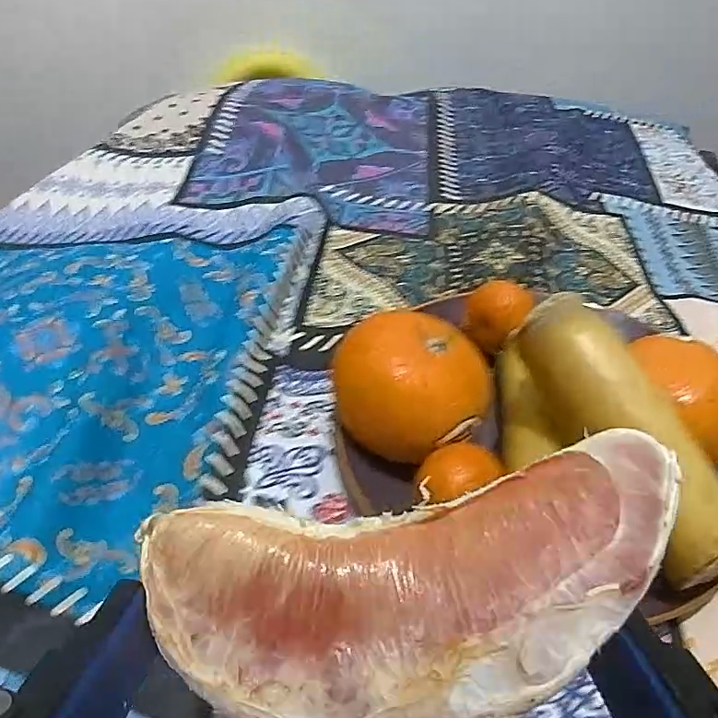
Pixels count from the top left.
> Were both items moved onto the same ray from the camera without changing their distances, which would be the occluded one, the peeled pomelo segment or the large orange at (x=413, y=395)?
the large orange
> A robot ignoring depth compares the image sizes of the large orange at (x=413, y=395) and the peeled pomelo segment. Would it overestimate or underestimate the true size of the large orange at (x=413, y=395) relative to the peeled pomelo segment?
underestimate
